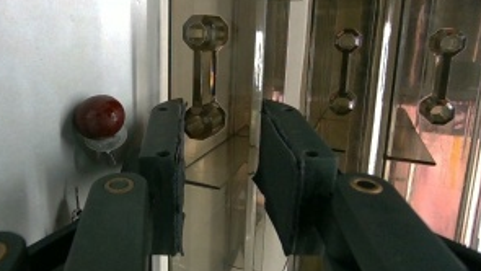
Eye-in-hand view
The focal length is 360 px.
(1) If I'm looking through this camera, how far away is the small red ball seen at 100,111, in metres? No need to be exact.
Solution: 0.08 m
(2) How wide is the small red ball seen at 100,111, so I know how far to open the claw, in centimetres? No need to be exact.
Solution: 1 cm
